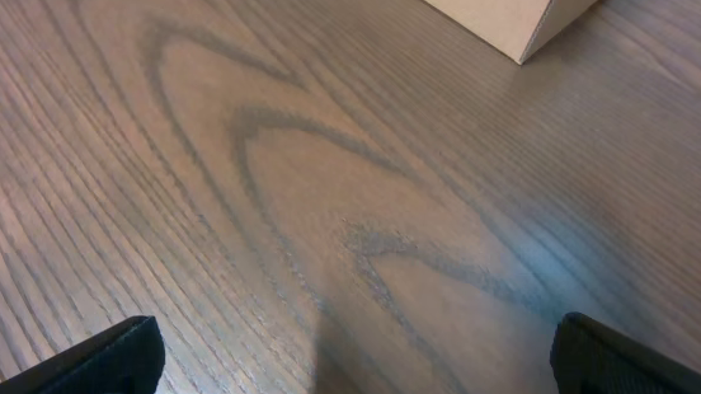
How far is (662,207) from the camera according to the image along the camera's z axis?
0.21 metres

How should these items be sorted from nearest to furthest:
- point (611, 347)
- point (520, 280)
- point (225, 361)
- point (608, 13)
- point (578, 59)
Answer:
point (611, 347)
point (225, 361)
point (520, 280)
point (578, 59)
point (608, 13)

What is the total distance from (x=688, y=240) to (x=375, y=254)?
0.524 feet

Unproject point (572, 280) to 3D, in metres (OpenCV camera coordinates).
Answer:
(0.105, 0.039, 0.193)

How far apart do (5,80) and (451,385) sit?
29.0 centimetres

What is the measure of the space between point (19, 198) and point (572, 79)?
315 mm

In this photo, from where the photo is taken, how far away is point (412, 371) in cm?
17.1

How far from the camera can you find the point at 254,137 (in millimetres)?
225

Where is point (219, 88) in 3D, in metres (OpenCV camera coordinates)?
(-0.077, -0.063, 0.240)

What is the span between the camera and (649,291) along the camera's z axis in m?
0.19

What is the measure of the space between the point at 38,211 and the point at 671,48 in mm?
390

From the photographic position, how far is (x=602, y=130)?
23.7cm

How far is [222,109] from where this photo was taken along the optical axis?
0.764 feet

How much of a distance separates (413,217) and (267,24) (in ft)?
0.53

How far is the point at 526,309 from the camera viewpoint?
0.19m

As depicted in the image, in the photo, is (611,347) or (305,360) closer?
(611,347)

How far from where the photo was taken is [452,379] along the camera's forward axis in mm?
171

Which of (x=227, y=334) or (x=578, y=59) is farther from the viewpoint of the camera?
(x=578, y=59)

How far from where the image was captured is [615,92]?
9.91 inches

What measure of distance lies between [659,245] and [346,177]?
0.16m

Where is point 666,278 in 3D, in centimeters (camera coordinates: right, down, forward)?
(15.2, 3.9, 19.5)

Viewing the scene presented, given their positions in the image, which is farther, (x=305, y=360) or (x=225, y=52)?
(x=225, y=52)

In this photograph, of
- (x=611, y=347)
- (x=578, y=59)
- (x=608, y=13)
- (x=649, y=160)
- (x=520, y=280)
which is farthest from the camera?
(x=608, y=13)
